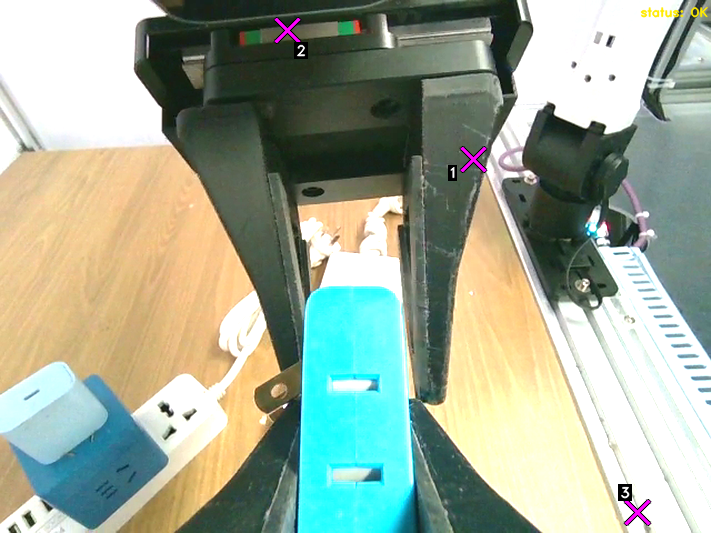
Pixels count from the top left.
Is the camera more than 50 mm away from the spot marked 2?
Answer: yes
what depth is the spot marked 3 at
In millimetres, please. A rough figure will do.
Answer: From where the picture was taken, the spot marked 3 is about 305 mm away.
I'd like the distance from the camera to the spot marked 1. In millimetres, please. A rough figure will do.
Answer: The spot marked 1 appears at a camera distance of 99 mm.
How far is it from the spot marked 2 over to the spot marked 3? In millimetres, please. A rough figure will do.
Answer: The segment joining the spot marked 2 and the spot marked 3 has a length of 374 mm.
